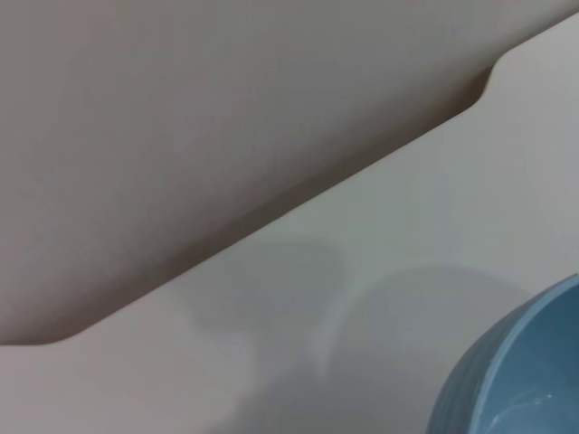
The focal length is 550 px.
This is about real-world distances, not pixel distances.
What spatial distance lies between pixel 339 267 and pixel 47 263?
0.543ft

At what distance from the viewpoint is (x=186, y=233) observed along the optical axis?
0.357 meters

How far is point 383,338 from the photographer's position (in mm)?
314

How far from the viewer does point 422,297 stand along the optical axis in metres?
0.325

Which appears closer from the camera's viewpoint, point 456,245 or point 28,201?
point 28,201

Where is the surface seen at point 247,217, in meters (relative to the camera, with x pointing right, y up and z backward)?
(-0.025, 0.001, -0.387)

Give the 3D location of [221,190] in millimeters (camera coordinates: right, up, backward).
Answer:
(-39, 18, -342)

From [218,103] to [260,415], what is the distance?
0.165 metres

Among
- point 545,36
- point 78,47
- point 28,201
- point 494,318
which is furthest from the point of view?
point 545,36

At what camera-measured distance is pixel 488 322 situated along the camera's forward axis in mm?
317

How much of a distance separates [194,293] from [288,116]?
0.119 m

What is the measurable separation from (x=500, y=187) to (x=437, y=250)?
0.064 metres

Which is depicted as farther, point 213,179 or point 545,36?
point 545,36

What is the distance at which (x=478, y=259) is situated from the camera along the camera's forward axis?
33.5cm

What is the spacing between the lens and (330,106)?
0.340m

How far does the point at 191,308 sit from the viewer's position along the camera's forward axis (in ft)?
1.065

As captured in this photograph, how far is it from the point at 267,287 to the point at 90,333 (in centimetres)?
10.4

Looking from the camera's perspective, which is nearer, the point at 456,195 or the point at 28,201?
the point at 28,201

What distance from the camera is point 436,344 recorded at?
0.312 metres

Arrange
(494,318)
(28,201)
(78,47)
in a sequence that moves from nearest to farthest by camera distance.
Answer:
1. (78,47)
2. (28,201)
3. (494,318)

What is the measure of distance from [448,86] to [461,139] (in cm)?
5.5

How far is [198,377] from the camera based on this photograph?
1.003 ft

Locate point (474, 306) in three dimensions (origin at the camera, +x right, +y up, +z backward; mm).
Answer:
(111, -50, -322)
